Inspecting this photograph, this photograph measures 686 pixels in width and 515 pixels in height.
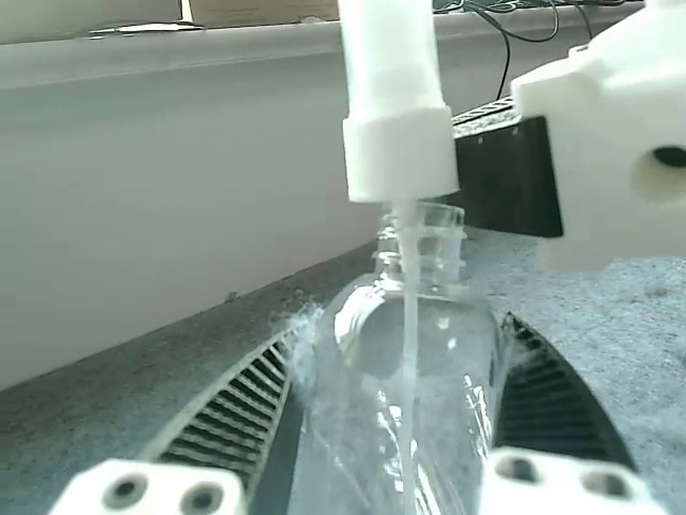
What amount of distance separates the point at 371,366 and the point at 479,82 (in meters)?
0.654

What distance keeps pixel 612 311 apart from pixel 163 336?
16.06 inches

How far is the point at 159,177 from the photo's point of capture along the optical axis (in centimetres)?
45.4

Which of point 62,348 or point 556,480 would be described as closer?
point 556,480

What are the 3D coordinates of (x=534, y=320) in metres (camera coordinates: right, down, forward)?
(0.165, 0.054, 0.416)

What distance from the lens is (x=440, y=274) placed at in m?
0.106

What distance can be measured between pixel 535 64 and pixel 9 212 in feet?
2.322

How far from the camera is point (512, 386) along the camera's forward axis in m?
0.101

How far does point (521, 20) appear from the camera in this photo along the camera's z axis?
0.667 m

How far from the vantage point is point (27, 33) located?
0.344 meters

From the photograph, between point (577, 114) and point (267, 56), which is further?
point (267, 56)

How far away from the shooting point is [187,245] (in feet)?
1.592

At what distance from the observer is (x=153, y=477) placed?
0.074 metres

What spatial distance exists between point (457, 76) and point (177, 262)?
17.00 inches

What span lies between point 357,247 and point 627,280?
0.296 m

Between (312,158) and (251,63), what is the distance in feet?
0.391

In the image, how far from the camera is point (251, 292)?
0.532 metres

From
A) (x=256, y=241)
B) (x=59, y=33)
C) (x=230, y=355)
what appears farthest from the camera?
(x=256, y=241)

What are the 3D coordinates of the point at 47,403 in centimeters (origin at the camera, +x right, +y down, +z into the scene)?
(-23.7, 11.8, 39.0)

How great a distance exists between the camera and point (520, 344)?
0.357ft

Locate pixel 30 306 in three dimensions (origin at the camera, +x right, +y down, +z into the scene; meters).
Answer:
(-0.268, 0.042, 0.417)

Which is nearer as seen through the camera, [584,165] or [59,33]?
[584,165]

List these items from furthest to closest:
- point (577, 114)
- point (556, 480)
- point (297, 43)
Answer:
point (297, 43), point (577, 114), point (556, 480)
